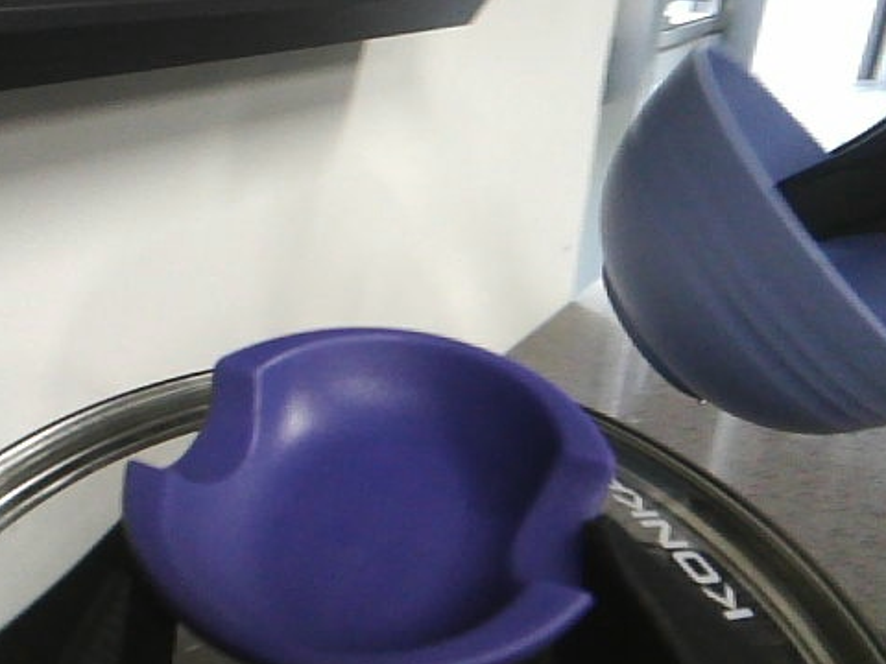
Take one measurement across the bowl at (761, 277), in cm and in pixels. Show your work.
Physical size ≈ 12.4 cm
Edges: (632, 126), (875, 427)
Size in the image = sqrt((875 - 632)^2 + (427 - 126)^2) = 387 px
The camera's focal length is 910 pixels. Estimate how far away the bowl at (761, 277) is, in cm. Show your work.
Depth = focal length * physical size / size in the image = 910 * 12.4 / 387 = 29.2 cm
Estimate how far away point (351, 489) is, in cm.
12.3
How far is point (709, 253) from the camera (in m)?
0.282
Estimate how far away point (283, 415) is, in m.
0.129
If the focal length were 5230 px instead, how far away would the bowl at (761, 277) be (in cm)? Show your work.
Depth = focal length * physical size / size in the image = 5230 * 12.4 / 387 = 167.6 cm
